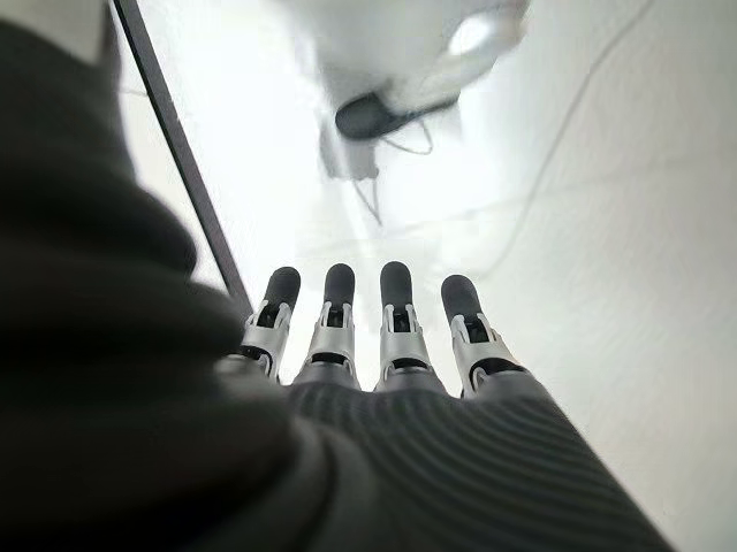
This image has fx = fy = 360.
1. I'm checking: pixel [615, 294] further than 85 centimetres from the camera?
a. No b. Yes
a. No
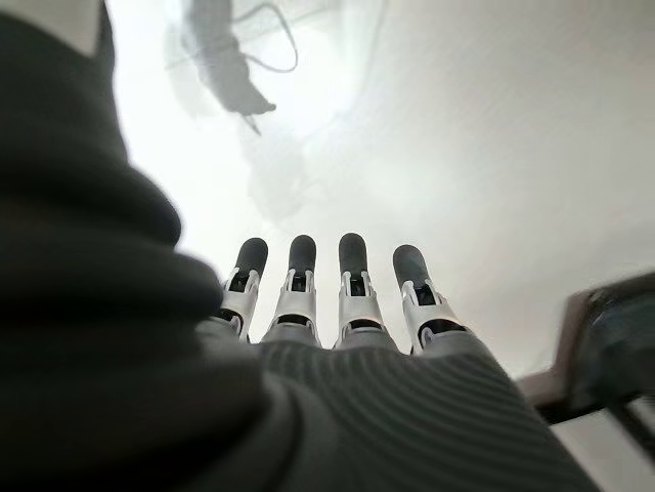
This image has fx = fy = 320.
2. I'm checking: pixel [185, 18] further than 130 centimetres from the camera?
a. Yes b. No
b. No
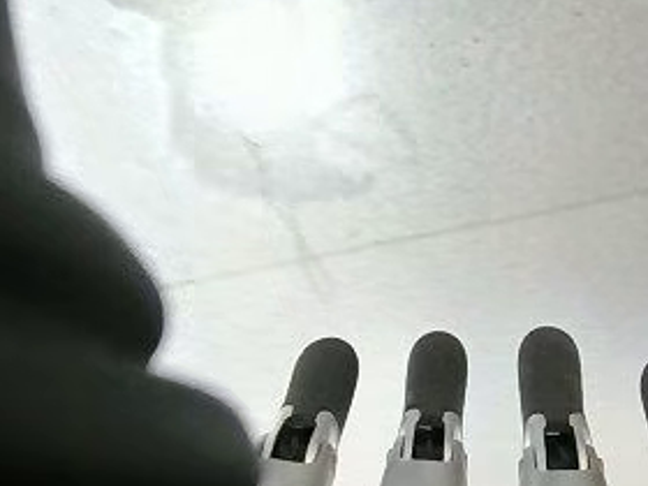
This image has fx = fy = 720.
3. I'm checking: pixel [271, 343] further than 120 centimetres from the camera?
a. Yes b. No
b. No
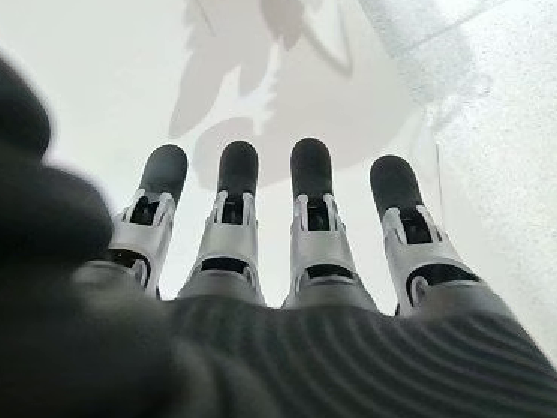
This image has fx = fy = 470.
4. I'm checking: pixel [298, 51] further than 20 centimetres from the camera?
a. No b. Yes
b. Yes
